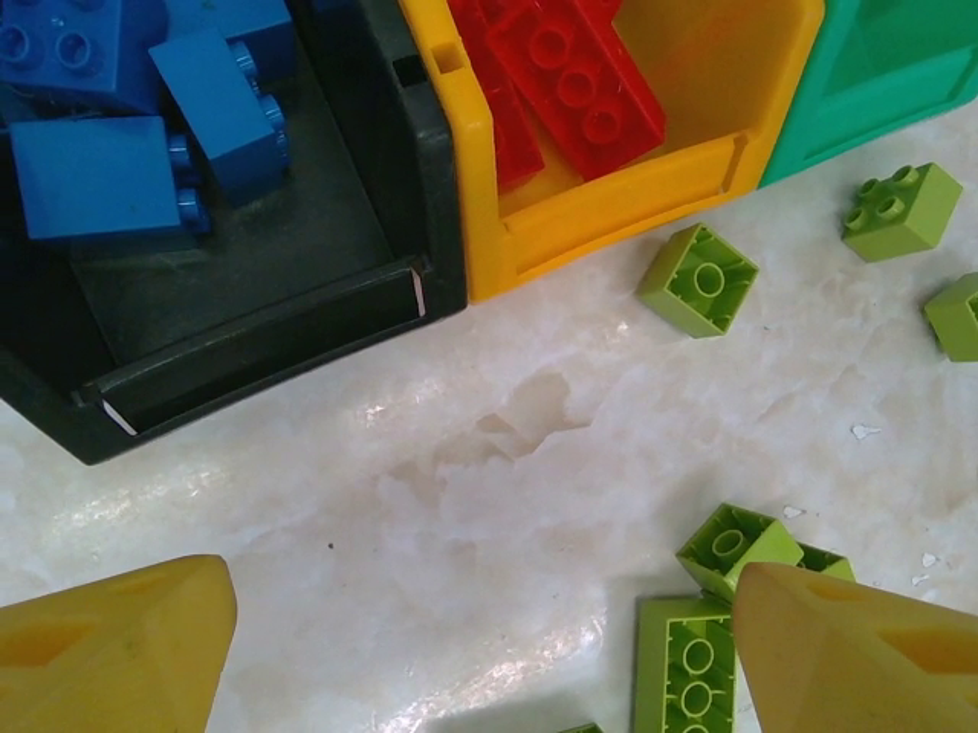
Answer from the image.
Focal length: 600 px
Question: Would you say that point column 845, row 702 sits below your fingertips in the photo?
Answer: Yes.

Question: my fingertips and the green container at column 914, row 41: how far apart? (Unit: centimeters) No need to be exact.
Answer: About 30 cm straight-line.

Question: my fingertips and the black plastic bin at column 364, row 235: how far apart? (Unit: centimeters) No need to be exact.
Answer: About 15 cm straight-line.

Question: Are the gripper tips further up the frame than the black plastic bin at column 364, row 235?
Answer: No.

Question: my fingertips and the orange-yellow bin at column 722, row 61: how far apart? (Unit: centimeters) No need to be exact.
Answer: About 20 cm straight-line.

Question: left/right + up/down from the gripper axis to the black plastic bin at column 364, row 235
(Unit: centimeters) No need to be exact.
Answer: It's 4 cm to the left and 2 cm up in the gripper's frame.

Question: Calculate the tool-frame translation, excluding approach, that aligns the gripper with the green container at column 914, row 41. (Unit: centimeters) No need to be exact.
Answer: The in-plane displacement from the gripper axis to the green container at column 914, row 41 amounts to 19 cm to the right and 9 cm up.

